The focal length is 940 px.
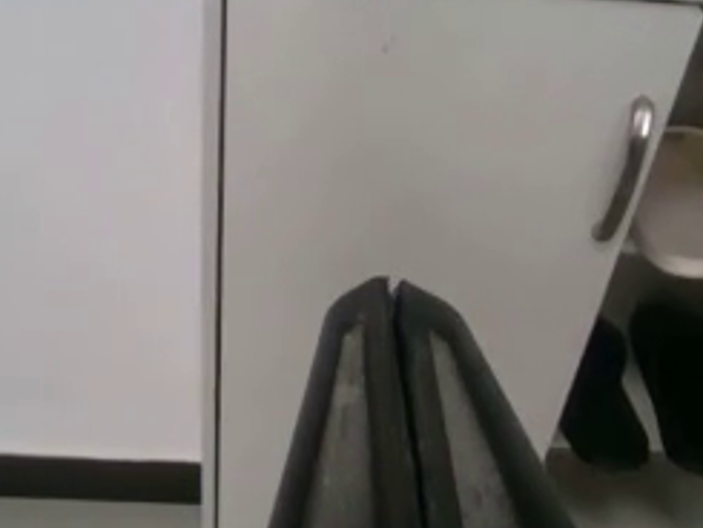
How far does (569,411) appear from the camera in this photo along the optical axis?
30.97 inches

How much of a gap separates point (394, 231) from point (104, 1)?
1.128ft

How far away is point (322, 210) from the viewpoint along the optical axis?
0.526 meters

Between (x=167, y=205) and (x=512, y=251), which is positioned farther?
(x=167, y=205)

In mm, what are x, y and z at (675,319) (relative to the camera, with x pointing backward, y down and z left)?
(-904, 54, -305)

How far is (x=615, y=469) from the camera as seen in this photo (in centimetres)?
75.3

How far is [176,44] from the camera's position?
29.96 inches

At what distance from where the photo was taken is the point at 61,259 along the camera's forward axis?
0.870m

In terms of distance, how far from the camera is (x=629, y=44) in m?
0.488

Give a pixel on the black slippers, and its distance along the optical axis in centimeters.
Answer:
(678, 394), 83.4 centimeters

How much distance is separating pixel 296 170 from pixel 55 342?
51.4 cm

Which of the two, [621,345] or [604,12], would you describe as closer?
[604,12]

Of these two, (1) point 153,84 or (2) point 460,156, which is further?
(1) point 153,84

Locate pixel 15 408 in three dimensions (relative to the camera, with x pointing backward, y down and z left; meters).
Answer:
(-0.981, 0.154, 0.360)

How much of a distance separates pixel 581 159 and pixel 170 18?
0.373 meters

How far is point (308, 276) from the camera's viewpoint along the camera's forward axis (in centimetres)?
55.3

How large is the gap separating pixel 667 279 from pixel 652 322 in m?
0.046

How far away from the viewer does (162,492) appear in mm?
1056
